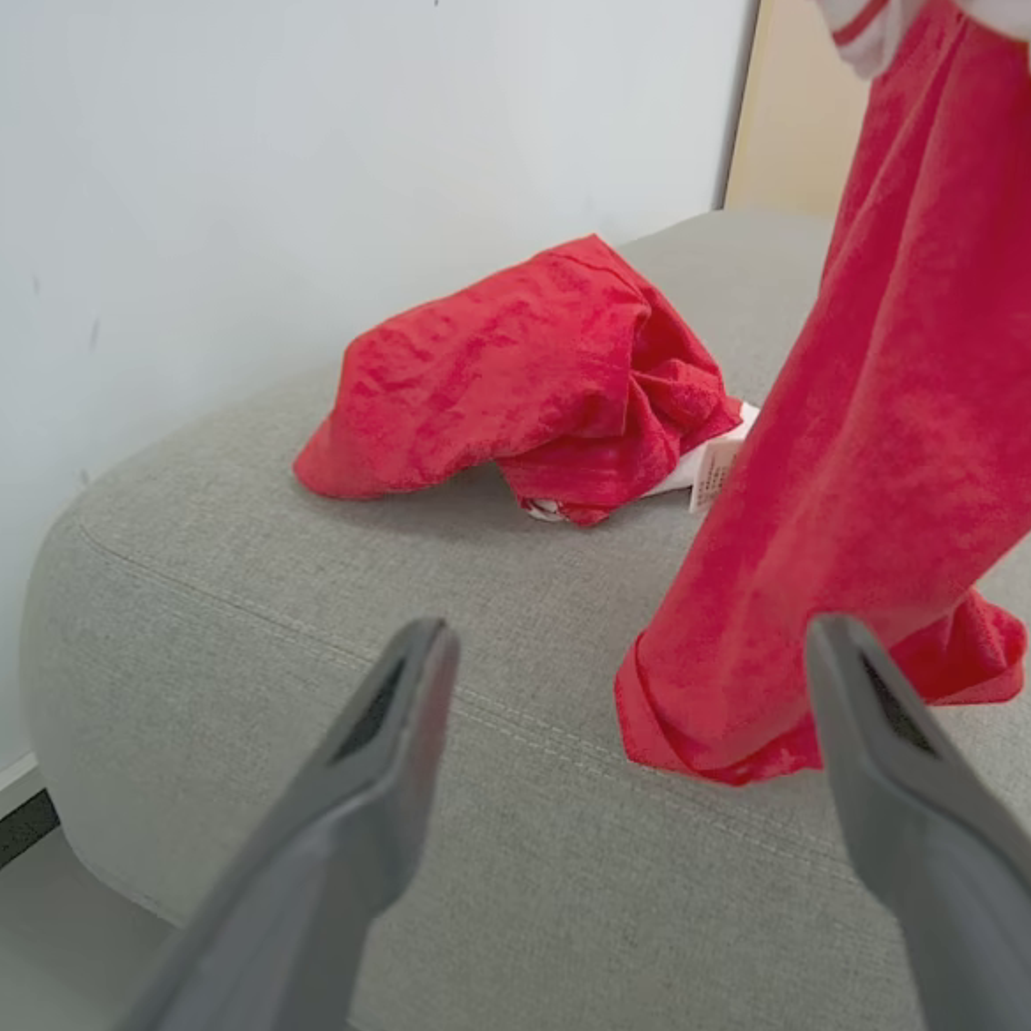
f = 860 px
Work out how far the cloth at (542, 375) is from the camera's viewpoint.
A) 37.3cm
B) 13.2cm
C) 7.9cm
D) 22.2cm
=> A)
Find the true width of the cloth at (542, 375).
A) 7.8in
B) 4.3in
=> B)
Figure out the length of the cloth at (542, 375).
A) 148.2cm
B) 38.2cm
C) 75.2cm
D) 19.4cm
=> D)
